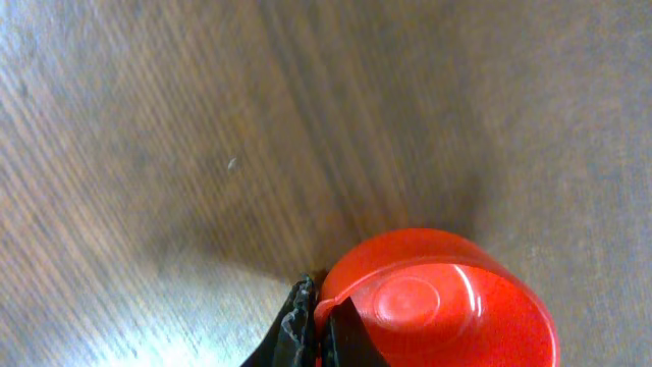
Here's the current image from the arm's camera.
How far away from the viewer does the point at (454, 188) sit?
(A) 11.3 centimetres
(B) 6.3 centimetres
(A)

How far away from the viewer does the point at (304, 139) sit?
(A) 38.0 centimetres
(B) 19.3 centimetres
(C) 9.8 centimetres
(C)

How far away from the viewer does the point at (143, 182) sit?
(A) 1.9 centimetres
(B) 8.9 centimetres
(C) 4.1 centimetres
(B)

How far away from the viewer does the point at (390, 324) sit?
(A) 5.3 centimetres
(B) 7.5 centimetres
(C) 3.8 centimetres
(D) 10.5 centimetres
(D)

How far away from the viewer does the point at (547, 23) sit?
(A) 21.8 centimetres
(B) 11.2 centimetres
(B)

